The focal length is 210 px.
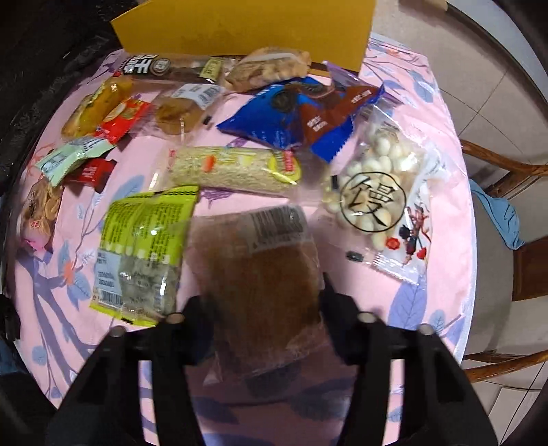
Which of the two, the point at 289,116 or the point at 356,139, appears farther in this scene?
the point at 356,139

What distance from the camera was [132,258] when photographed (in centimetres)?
11.6

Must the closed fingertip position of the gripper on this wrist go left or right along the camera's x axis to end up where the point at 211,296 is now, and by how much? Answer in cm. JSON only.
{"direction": "left", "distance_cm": 2.9}

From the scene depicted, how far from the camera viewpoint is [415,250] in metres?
0.103

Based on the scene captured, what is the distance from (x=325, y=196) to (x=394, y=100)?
0.099 metres

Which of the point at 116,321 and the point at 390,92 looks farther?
the point at 390,92

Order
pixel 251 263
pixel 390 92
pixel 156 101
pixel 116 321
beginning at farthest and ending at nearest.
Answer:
pixel 390 92, pixel 156 101, pixel 116 321, pixel 251 263

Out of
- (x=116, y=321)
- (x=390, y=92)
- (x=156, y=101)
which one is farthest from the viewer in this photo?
(x=390, y=92)

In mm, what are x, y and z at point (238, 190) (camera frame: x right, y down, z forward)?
(-24, -24, 147)

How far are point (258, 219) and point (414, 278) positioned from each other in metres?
0.102

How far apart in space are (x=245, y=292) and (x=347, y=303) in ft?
0.154

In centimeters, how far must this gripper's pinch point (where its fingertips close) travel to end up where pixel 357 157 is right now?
10.1

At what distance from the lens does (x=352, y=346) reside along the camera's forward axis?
0.065m

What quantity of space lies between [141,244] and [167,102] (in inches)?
5.01

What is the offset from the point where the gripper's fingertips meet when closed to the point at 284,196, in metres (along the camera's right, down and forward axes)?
(0.007, -0.055, 0.006)

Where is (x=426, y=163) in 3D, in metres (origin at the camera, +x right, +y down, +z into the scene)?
(0.100, -0.039, 0.105)

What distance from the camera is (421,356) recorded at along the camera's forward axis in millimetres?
48

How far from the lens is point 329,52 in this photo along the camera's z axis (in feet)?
0.508

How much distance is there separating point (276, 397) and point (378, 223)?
126mm

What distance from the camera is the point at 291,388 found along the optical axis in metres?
0.103

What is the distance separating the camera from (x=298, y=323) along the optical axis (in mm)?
94

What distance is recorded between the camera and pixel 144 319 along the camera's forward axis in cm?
11.2

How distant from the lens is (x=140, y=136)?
0.173m

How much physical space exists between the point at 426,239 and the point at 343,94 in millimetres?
109

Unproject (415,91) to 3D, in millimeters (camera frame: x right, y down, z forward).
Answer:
(186, -174, 185)

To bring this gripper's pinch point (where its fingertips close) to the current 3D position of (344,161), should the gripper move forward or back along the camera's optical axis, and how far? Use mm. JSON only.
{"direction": "forward", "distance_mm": 23}

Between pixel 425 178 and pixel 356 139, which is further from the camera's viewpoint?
pixel 356 139
